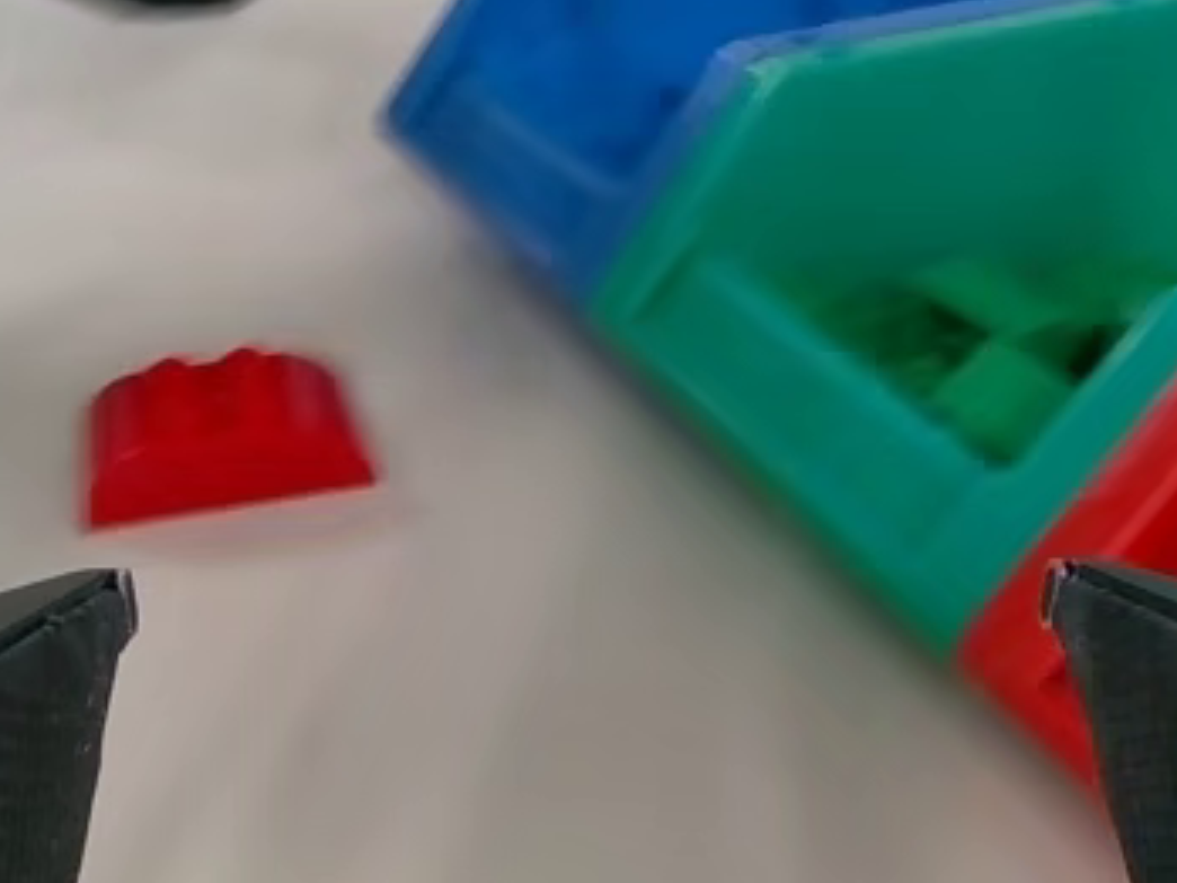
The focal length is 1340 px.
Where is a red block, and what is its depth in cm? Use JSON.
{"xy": [255, 427], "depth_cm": 27.7}
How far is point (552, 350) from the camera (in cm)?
33.3
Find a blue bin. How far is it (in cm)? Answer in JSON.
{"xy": [593, 42], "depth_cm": 38.0}
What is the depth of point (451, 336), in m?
0.340
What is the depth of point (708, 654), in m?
0.246
